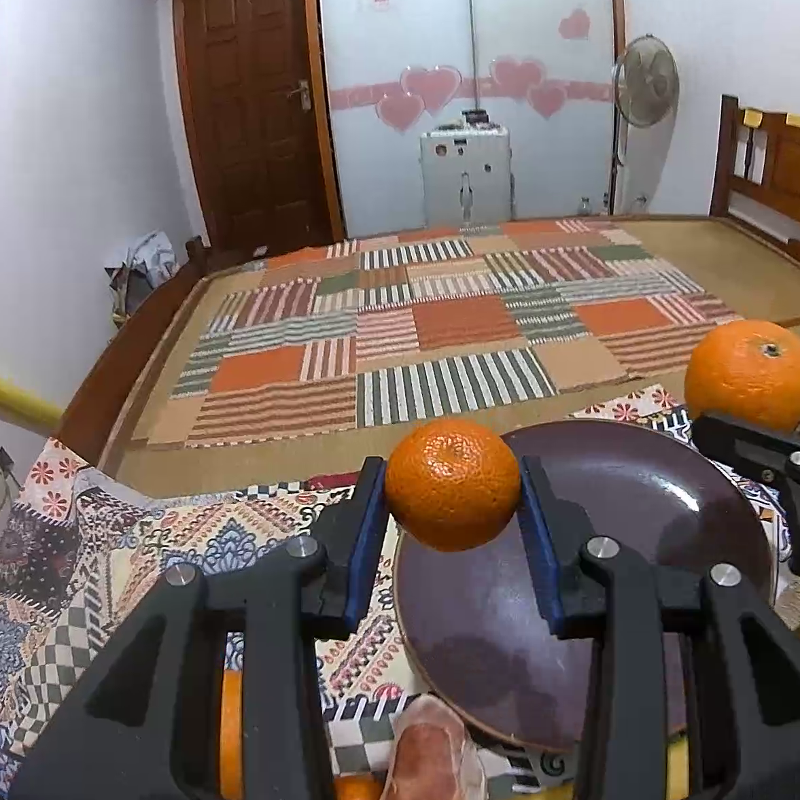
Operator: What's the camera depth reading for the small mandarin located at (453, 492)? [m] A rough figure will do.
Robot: I'd say 0.10 m.
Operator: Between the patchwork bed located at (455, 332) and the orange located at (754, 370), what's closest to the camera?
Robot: The orange is closer.
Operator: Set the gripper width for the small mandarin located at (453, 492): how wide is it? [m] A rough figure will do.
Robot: Probably around 0.04 m.
